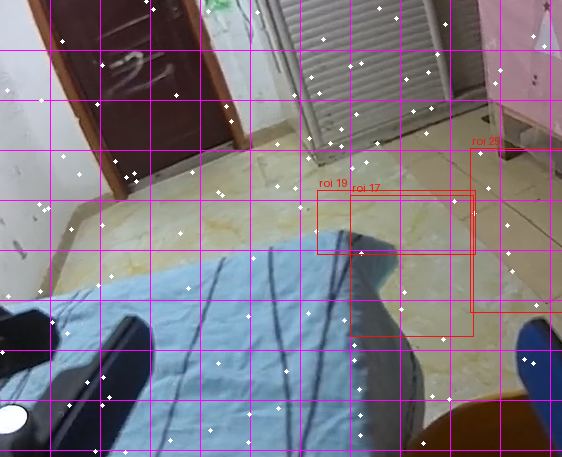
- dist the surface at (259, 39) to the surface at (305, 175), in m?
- approx. 0.81 metres
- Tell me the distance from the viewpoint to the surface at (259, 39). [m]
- approx. 2.33 metres
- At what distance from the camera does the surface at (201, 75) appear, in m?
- approx. 2.52 metres
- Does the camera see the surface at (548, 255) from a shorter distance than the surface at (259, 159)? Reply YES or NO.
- YES
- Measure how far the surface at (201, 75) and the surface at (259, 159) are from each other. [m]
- approx. 0.60 metres
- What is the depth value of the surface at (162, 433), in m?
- approx. 0.25 metres
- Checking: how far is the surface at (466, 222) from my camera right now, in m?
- approx. 1.48 metres
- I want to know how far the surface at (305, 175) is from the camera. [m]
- approx. 2.17 metres
